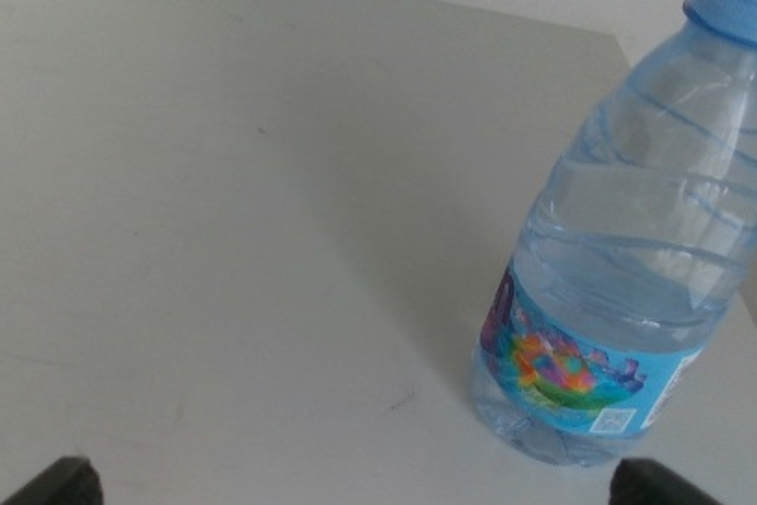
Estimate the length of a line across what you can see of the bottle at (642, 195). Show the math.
Physical size ≈ 5.9 cm
Edges: (563, 153), (752, 254)
Apparent size = √((752 − 563)² + (254 − 153)²) = 214 px
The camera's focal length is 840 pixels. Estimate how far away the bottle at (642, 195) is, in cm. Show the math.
Depth = focal length × physical size / apparent size = 840 × 5.9 / 214 = 23.2 cm
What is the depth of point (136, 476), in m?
0.26
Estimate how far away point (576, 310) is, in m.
0.25
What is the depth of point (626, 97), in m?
0.23
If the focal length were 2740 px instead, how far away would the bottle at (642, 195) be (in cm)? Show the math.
Depth = focal length × physical size / apparent size = 2740 × 5.9 / 214 = 75.5 cm
